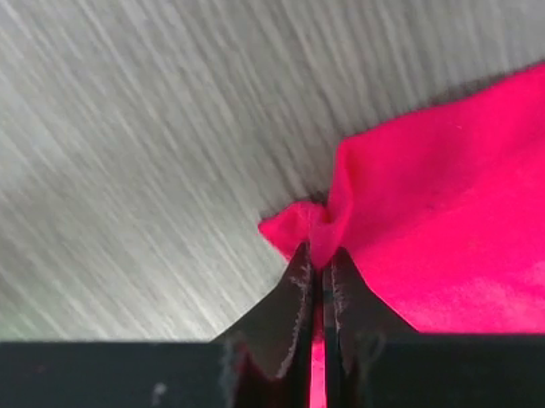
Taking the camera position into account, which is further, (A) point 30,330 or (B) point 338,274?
(A) point 30,330

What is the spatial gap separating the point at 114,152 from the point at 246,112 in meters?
0.037

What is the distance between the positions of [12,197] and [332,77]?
0.307 feet

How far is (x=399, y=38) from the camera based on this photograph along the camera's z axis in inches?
4.53

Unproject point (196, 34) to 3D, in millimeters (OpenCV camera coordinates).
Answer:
(-17, -38, 120)

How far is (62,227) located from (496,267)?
0.401ft

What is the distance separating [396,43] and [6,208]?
114 millimetres

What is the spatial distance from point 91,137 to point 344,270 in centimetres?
7.2

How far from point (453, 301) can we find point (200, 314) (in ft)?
0.255

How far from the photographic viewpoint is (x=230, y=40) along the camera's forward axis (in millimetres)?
120

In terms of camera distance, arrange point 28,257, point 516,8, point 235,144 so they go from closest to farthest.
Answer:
point 516,8 → point 235,144 → point 28,257

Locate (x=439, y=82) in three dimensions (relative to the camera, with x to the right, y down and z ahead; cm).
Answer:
(3.9, -2.9, 11.9)

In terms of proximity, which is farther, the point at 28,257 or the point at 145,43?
the point at 28,257

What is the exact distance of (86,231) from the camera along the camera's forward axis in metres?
0.156

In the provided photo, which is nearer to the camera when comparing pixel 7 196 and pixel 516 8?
pixel 516 8

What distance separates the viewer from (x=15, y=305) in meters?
0.176

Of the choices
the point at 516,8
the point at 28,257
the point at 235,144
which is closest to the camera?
the point at 516,8

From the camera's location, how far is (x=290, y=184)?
140mm

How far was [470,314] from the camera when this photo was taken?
15.1 centimetres

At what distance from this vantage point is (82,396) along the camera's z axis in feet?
0.110

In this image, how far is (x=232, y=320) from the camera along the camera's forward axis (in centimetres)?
17.0

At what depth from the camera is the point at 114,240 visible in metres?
0.156

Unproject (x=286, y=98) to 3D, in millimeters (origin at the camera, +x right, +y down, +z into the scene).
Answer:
(4, -25, 126)
